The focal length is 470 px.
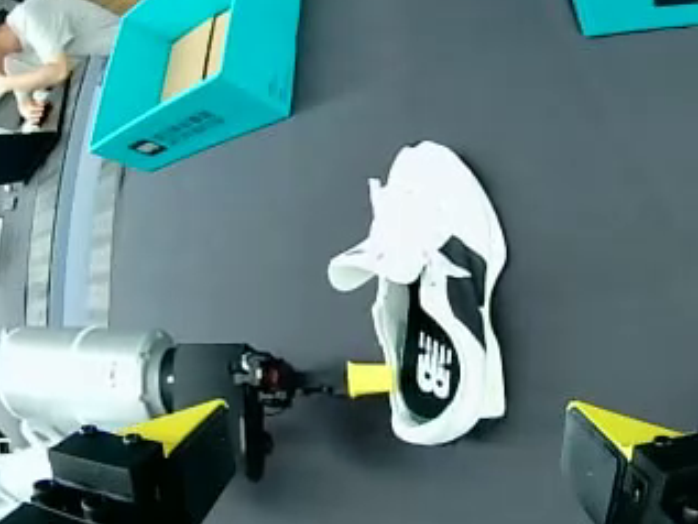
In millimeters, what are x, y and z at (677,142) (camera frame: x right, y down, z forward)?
(310, -113, 350)

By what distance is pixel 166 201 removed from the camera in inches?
30.40

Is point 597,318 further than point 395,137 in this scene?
No

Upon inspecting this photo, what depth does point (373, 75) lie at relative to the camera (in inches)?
21.91

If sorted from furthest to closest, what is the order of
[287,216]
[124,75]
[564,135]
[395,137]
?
1. [124,75]
2. [287,216]
3. [395,137]
4. [564,135]

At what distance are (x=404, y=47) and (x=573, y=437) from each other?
53.5 centimetres

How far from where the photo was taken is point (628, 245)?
1.215 feet

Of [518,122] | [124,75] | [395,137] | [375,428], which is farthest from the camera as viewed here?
[124,75]

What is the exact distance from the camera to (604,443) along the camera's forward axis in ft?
0.281

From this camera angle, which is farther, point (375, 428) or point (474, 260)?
point (375, 428)

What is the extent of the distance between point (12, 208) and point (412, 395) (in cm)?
175.4

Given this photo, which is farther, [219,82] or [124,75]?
[124,75]

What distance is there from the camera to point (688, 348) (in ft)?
1.074

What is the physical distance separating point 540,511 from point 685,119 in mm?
413

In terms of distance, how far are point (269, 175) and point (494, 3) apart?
0.374 meters

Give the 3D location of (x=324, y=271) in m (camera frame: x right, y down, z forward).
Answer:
(-0.029, 0.012, 0.556)

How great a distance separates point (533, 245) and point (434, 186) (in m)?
0.113

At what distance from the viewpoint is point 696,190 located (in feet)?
1.102

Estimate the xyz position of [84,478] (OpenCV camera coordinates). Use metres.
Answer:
(-0.052, 0.042, 0.072)

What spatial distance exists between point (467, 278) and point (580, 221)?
0.126 metres

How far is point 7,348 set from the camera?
36.8 cm

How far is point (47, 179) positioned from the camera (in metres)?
1.233

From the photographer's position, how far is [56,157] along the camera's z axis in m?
1.220
